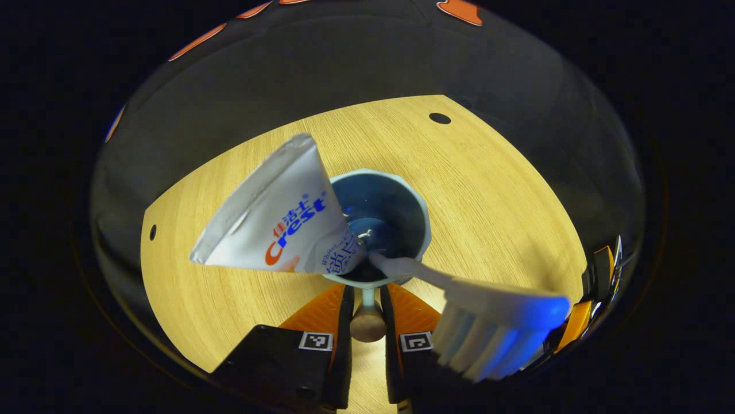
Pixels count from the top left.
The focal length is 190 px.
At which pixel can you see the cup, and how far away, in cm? (402,198), 12.5 cm
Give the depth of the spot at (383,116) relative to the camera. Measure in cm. About 36.5 cm
